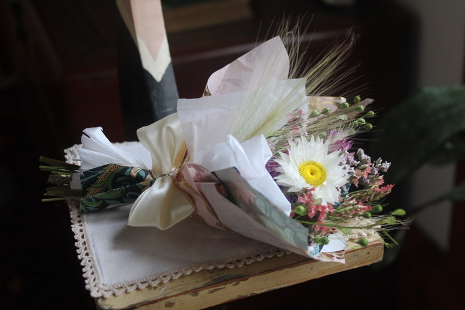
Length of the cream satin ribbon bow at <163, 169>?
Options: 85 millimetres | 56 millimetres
85 millimetres
